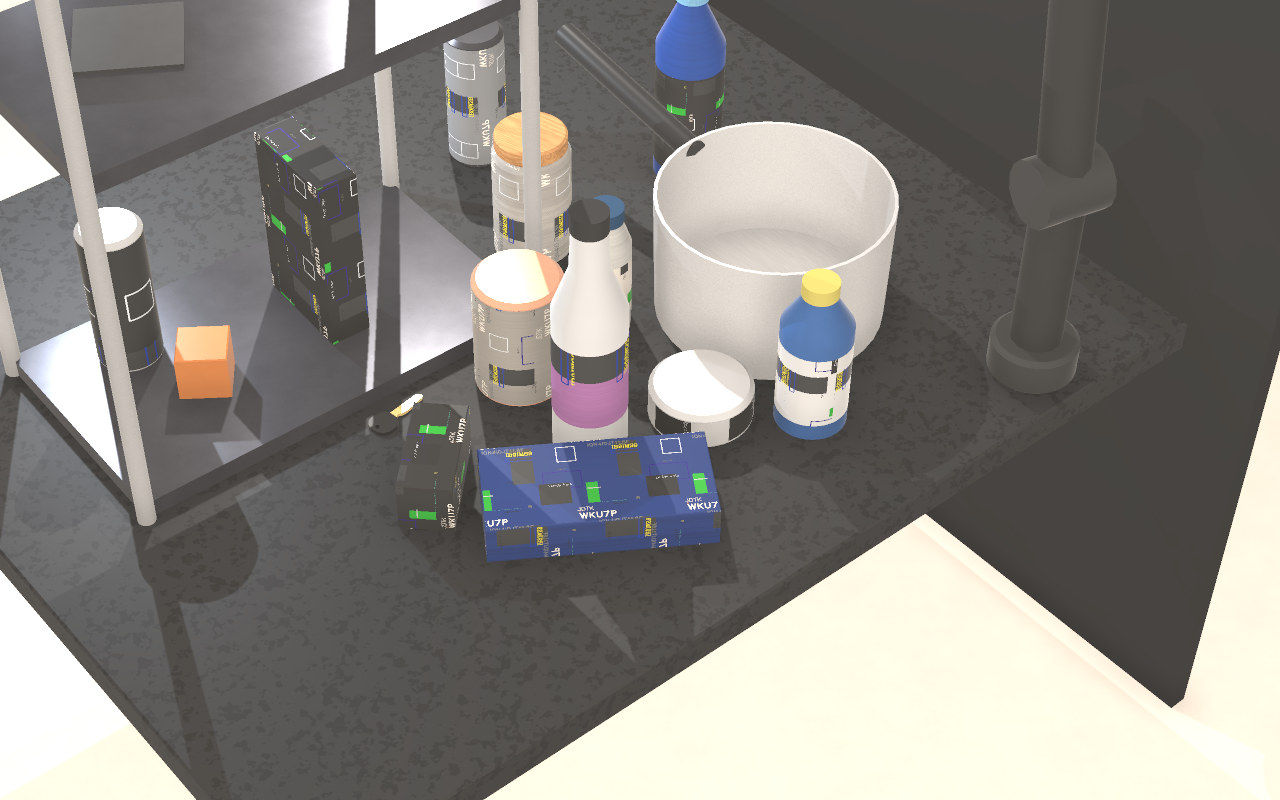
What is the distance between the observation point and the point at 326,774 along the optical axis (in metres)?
1.595

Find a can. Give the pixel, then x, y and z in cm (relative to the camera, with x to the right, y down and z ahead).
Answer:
(475, 92), at (-14.4, -27.0, 202.8)

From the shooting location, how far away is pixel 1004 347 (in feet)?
6.138

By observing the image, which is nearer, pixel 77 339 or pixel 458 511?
pixel 458 511

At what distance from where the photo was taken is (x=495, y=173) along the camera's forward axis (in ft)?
6.338

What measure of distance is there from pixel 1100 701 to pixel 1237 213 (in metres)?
0.625

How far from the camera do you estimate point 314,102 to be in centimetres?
215.7

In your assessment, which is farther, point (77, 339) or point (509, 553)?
point (77, 339)

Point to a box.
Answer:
(598, 496)

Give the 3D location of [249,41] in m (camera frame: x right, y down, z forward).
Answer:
(-0.280, -0.258, 1.661)

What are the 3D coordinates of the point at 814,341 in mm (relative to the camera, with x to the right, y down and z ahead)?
(134, -45, 1772)

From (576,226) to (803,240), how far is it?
38.9 cm

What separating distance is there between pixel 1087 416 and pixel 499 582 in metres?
0.812

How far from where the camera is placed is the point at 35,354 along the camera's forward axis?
1.878 metres

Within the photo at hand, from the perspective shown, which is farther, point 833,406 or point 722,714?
point 722,714

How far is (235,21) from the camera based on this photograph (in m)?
1.679

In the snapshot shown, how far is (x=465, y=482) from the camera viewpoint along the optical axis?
5.908 ft

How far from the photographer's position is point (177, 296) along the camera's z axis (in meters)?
1.932

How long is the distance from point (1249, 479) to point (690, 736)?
0.752 metres
